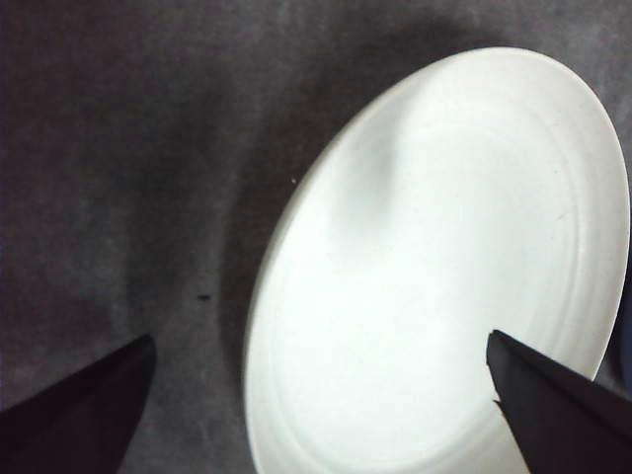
Checking the spot at (145, 226) against the white plate near (434, 277), the farther from the camera turns out to be the white plate near (434, 277).
